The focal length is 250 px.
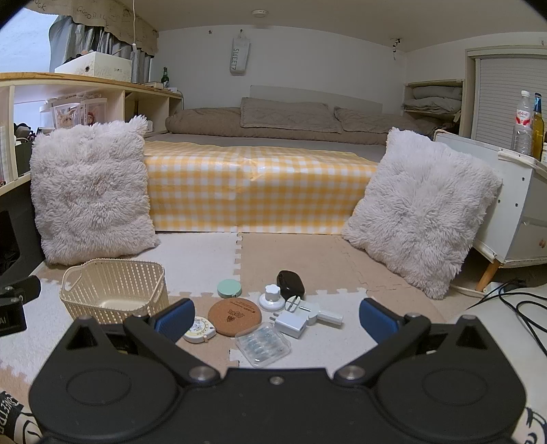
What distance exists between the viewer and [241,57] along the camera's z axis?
1615mm

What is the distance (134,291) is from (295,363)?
335 mm

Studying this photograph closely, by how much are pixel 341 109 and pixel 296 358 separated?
6.623ft

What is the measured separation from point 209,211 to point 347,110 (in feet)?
5.492

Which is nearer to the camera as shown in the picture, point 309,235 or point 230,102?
point 309,235

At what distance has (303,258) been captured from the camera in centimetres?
65.0

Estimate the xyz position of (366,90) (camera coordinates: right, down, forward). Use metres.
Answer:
(0.769, -1.294, 1.880)

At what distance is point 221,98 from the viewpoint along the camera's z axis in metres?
1.808

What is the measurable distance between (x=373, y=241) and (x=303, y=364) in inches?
15.47

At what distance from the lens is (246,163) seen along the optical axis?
66.7cm

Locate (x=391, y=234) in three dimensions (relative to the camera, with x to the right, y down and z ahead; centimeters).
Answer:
(27.6, -0.8, 58.6)

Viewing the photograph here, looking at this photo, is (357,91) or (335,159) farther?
(357,91)

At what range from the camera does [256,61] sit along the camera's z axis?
1701mm

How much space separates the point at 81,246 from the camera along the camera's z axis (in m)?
0.498

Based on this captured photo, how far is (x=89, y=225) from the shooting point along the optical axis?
1.641ft

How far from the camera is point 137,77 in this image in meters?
1.403

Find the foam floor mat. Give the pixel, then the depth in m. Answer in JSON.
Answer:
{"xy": [308, 259], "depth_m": 0.646}

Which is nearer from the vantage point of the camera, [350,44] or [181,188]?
[181,188]

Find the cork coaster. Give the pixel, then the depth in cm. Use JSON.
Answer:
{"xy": [235, 316], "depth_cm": 43.8}
